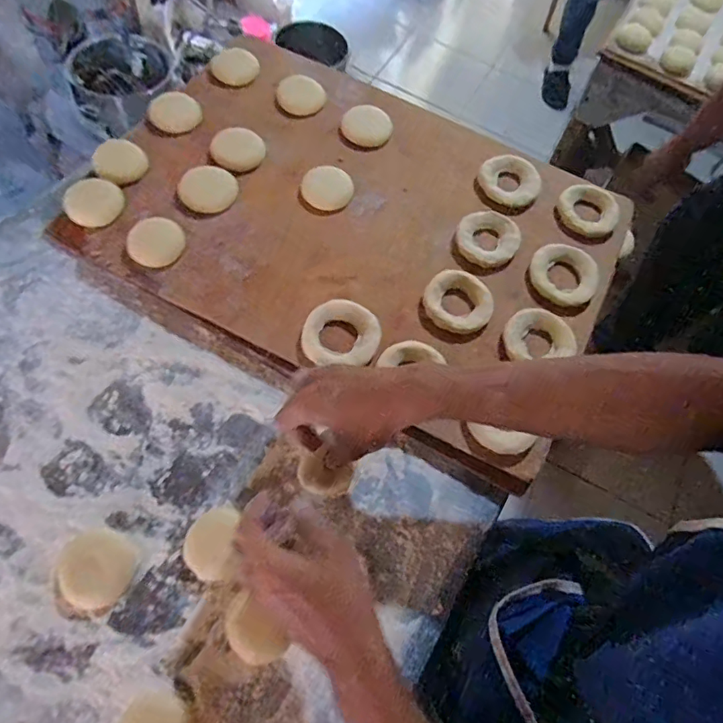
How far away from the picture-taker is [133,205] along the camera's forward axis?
60.4 cm

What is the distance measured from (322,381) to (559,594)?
0.25m

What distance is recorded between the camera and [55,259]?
593 millimetres

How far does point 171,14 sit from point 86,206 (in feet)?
5.68

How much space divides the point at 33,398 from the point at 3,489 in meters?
0.09

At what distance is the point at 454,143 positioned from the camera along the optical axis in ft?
2.24

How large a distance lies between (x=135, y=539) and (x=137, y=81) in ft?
5.64

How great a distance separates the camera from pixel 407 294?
1.901ft

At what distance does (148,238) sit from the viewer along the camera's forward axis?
577 millimetres

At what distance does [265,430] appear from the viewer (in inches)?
20.49

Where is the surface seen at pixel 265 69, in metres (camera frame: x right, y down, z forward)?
(-0.131, -0.402, 0.714)

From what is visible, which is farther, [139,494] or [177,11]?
[177,11]

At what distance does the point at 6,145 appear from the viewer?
1.66 m

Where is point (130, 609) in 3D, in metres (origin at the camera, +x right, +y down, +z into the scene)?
(-0.196, 0.210, 0.439)

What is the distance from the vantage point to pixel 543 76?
7.404ft

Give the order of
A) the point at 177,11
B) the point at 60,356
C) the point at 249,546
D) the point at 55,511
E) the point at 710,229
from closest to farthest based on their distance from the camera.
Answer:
1. the point at 249,546
2. the point at 55,511
3. the point at 60,356
4. the point at 710,229
5. the point at 177,11

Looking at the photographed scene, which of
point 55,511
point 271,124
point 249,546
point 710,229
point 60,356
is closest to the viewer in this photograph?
point 249,546

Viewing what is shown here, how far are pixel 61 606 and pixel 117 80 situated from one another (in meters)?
1.73

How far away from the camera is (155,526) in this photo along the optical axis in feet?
1.54

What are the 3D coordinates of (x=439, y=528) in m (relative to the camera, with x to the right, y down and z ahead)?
(0.075, 0.159, 0.488)

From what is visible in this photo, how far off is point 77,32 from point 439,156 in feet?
4.93

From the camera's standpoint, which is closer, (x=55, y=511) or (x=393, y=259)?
(x=55, y=511)

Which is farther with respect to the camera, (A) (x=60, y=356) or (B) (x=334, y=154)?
(B) (x=334, y=154)
